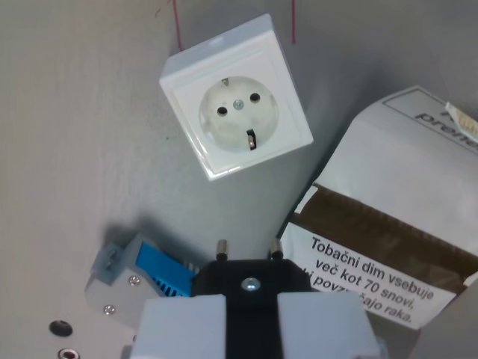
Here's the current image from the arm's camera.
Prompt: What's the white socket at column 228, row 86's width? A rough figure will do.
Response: 6 cm.

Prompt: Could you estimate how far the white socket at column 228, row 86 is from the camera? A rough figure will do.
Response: 23 cm.

